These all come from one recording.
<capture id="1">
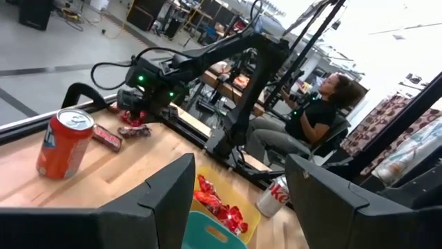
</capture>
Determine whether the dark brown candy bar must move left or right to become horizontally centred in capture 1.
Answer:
Right
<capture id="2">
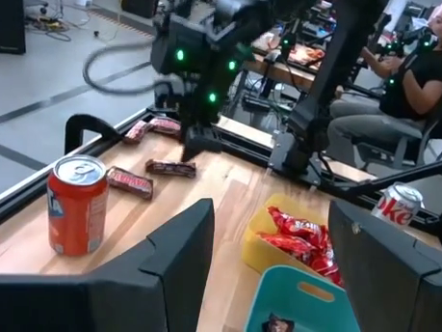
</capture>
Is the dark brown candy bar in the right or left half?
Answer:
Left
